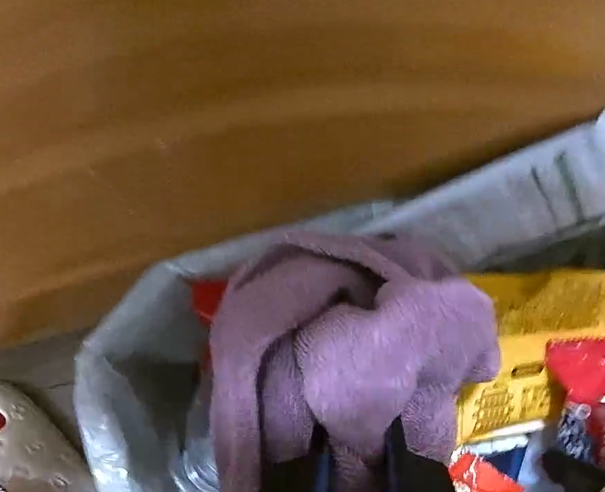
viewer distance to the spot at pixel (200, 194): 11.1 cm
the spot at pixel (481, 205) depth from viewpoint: 12.8 cm
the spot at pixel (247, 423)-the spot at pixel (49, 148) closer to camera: the spot at pixel (49, 148)
